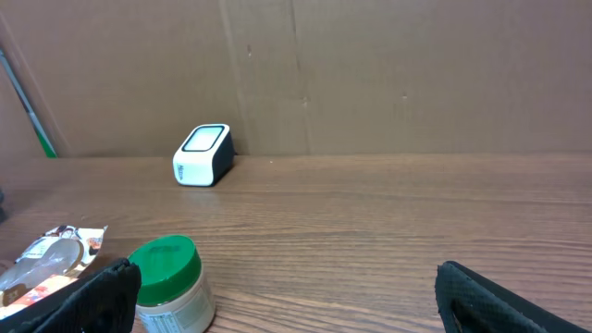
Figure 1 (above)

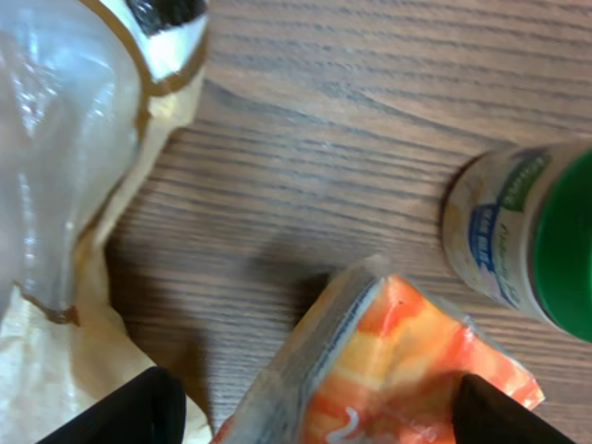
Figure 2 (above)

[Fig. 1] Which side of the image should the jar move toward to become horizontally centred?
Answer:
right
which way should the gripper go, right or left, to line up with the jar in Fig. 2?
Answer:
right
